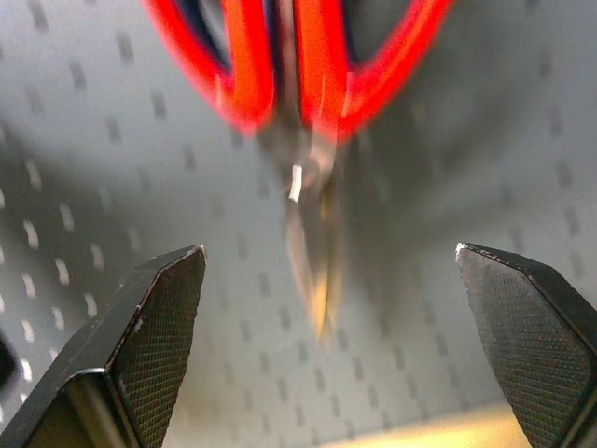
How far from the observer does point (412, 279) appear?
169 mm

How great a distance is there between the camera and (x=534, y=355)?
70 mm

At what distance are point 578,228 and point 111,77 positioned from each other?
0.20 m

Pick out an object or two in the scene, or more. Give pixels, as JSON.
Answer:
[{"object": "scissors", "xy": [299, 92]}]

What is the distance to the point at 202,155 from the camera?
0.14m

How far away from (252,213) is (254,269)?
27mm

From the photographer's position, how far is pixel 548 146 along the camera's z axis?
0.15 m

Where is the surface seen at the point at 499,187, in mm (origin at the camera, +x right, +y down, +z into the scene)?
(83, -16, 151)

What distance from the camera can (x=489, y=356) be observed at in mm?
88

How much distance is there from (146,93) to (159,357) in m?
0.10

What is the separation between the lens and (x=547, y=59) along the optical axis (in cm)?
13.3

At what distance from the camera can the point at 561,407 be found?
63 millimetres

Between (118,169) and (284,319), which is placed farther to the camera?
(284,319)

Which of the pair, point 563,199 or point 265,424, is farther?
point 265,424

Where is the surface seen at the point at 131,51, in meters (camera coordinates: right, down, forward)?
(-0.060, -0.062, 0.131)

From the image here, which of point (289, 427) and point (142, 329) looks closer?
point (142, 329)

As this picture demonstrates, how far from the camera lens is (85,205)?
154 mm

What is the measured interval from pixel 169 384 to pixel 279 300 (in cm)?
10.2
